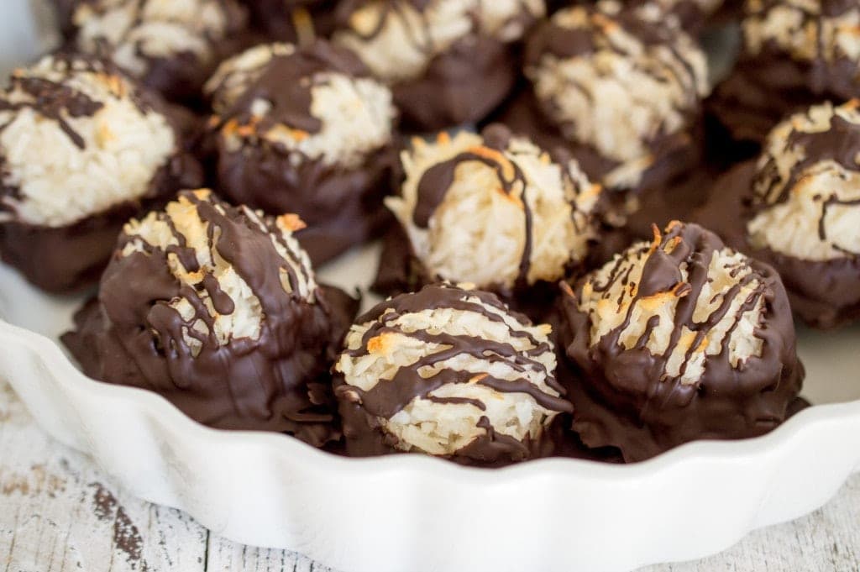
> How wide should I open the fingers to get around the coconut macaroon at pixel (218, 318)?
Approximately 0.042 m
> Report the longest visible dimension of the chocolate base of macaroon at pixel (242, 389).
Approximately 0.045 m
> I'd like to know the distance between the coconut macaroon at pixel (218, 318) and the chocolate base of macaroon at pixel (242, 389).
Approximately 0.013 m
